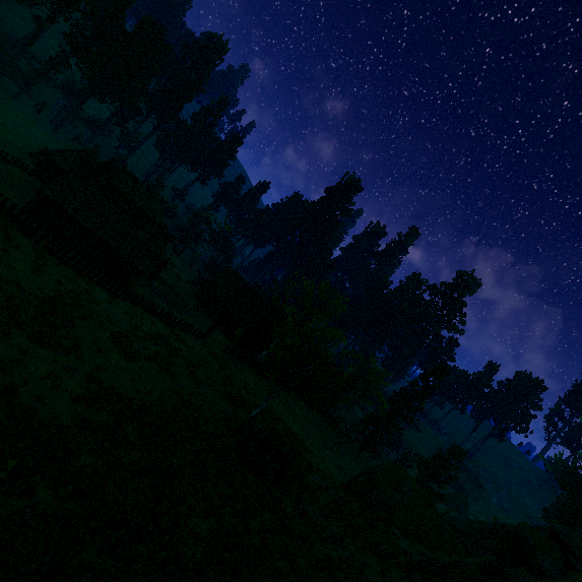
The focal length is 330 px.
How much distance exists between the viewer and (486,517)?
7269 cm

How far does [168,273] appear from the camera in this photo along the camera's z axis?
56258 millimetres

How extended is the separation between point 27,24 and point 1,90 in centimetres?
3927

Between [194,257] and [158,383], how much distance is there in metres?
55.6

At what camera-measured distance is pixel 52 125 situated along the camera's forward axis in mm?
68696

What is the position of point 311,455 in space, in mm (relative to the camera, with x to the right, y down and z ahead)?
(2164, 17322, 34319)

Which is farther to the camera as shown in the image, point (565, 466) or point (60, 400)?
point (565, 466)

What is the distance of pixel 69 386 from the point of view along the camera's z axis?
16.7 m

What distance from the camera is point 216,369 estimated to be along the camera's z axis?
33974 millimetres

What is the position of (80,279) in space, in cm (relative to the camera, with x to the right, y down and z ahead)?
(-1698, -87, 2653)

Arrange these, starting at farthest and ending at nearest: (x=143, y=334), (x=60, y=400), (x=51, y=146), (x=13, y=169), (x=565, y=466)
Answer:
(x=565, y=466)
(x=51, y=146)
(x=13, y=169)
(x=143, y=334)
(x=60, y=400)

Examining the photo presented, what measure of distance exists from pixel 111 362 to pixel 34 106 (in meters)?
67.7

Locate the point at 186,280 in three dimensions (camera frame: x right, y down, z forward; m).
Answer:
(-19.45, -1.81, 60.87)

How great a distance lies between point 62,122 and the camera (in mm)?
65707

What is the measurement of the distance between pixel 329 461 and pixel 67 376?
98.5ft

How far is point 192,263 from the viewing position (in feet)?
248

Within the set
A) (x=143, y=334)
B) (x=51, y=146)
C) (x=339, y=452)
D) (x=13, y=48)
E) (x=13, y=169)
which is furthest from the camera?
(x=13, y=48)

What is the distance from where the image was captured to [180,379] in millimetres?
25502

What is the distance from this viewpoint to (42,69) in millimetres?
64003

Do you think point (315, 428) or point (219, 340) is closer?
point (219, 340)

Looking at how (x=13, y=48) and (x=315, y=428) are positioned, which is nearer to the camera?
(x=315, y=428)

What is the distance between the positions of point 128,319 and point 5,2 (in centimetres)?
9591

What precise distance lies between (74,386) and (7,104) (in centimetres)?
6378
